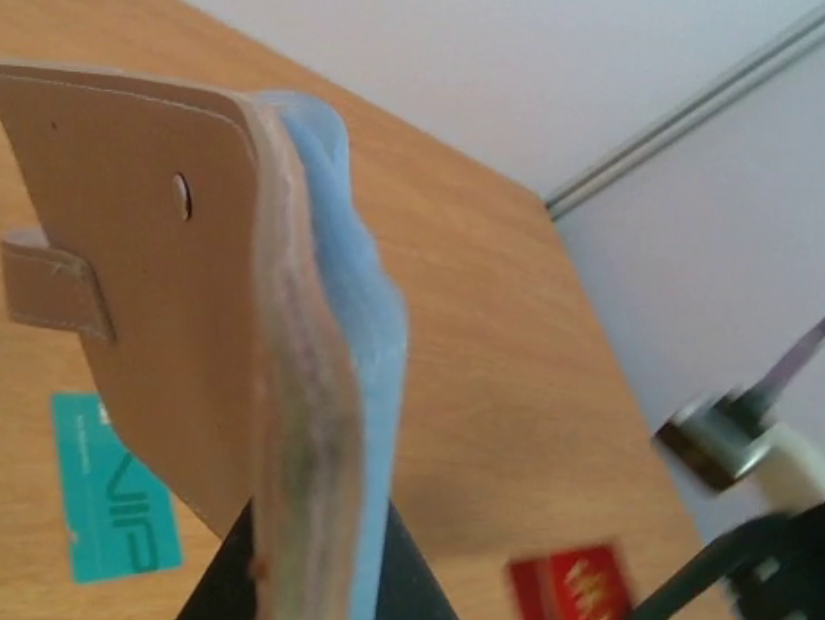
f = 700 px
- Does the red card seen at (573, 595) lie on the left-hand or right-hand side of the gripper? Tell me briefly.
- Should be right.
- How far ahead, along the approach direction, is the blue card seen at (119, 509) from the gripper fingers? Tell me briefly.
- 0.165 m along the approach axis.
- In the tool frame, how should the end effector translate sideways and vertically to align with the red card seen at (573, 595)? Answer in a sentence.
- The alignment correction needed for the red card seen at (573, 595) in gripper coordinates is 0.109 m to the right and 0.180 m down.
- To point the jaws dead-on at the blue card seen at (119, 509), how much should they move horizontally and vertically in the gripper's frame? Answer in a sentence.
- It's 0.091 m to the left and 0.157 m down in the gripper's frame.
